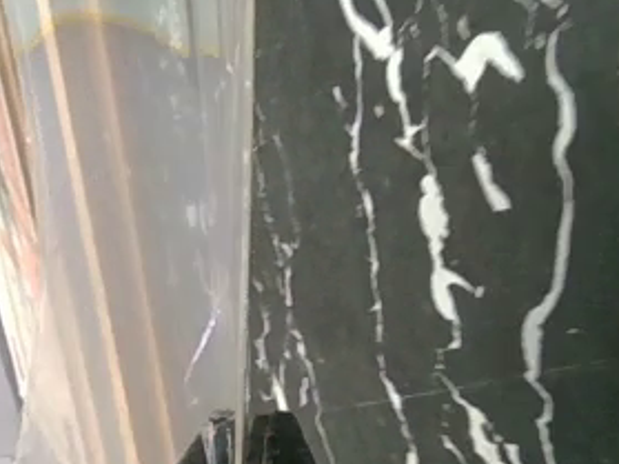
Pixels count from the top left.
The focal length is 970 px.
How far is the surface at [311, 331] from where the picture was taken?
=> 24.5 cm.
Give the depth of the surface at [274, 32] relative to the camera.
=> 21.9 cm.
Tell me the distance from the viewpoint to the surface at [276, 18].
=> 21.6 cm.
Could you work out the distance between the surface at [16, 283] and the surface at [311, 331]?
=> 41.3 cm.
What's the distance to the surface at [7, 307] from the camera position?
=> 66.9 cm.
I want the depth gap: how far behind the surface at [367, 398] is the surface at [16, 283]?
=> 38.6 cm.
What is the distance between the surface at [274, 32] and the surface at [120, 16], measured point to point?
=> 9.7 cm.
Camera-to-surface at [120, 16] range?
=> 30.0 cm.
